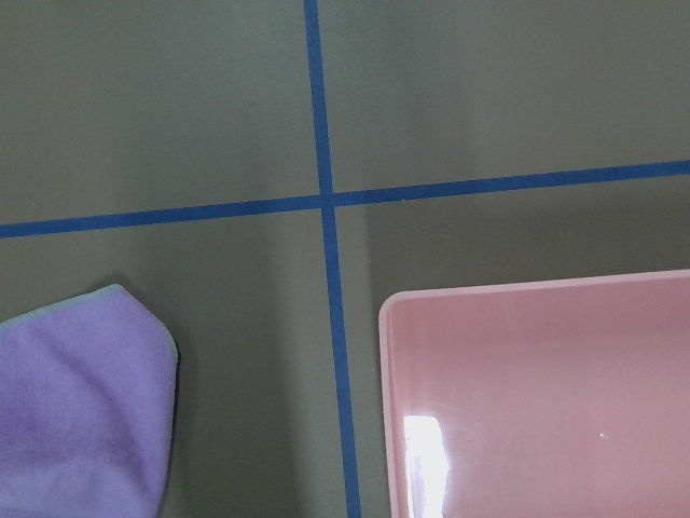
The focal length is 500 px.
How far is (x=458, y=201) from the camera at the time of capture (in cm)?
37.0

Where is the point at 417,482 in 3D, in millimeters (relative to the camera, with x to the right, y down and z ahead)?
(53, 166, 367)

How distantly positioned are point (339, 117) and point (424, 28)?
3.58 inches

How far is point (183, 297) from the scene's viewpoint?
37.8 cm

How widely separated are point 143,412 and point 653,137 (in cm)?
42.6

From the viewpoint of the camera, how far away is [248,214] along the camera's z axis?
0.375 metres

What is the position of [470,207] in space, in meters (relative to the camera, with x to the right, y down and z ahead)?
(0.092, -0.037, 0.370)

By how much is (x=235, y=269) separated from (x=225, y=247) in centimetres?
1.8

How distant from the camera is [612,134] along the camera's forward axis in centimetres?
36.6

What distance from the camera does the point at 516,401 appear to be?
0.365 m

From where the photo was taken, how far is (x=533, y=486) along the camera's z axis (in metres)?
0.364

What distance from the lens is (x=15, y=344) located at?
37.7 cm

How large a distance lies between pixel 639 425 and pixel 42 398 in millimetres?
440

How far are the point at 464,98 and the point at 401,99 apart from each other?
4.6 cm

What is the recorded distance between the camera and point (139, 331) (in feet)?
1.211

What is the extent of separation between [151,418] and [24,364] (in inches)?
4.22

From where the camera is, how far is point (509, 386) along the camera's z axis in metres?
0.365

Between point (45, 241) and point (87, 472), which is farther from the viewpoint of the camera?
point (45, 241)

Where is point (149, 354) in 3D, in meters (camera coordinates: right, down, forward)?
(-0.146, 0.072, 0.369)
